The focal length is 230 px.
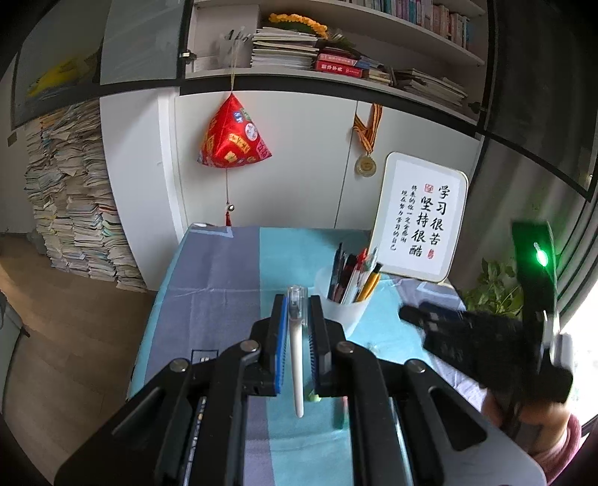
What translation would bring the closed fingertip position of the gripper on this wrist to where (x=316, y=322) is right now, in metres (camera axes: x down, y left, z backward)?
(-0.001, -0.007, 0.035)

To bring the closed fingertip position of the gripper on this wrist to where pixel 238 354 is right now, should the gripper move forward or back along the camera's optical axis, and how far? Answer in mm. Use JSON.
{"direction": "back", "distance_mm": 59}

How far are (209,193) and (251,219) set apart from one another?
16.5cm

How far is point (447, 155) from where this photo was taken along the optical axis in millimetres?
639

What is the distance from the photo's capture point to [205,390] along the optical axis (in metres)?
0.06

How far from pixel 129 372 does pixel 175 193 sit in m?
0.72

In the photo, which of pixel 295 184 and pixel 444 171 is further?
pixel 295 184

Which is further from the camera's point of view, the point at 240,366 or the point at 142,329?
the point at 142,329

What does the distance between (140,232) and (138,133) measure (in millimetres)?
351

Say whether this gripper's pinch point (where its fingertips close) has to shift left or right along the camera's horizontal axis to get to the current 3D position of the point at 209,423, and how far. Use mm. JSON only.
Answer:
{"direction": "left", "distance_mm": 23}

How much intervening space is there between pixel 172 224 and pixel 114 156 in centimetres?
30.4

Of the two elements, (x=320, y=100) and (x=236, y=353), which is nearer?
(x=236, y=353)

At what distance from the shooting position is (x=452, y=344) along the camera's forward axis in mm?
108

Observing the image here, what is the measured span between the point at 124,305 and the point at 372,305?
1.08m

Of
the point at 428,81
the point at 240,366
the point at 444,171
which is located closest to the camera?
the point at 240,366

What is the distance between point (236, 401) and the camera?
2.01 inches

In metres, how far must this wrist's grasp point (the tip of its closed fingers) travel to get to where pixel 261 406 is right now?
0.19

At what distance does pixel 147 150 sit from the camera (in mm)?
501

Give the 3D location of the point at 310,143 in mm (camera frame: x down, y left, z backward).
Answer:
(-286, -27, -606)

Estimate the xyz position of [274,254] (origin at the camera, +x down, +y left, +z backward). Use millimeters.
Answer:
(19, 52, -451)

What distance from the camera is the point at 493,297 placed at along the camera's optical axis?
459 mm

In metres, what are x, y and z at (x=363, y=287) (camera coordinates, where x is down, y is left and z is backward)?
(0.054, -0.078, -0.273)

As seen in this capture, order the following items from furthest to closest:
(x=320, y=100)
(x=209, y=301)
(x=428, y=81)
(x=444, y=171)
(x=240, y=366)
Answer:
(x=428, y=81), (x=320, y=100), (x=444, y=171), (x=209, y=301), (x=240, y=366)

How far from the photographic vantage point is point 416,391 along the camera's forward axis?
51 millimetres

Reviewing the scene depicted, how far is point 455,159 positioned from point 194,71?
0.92 meters

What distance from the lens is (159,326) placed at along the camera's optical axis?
0.28m

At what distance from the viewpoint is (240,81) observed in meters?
0.49
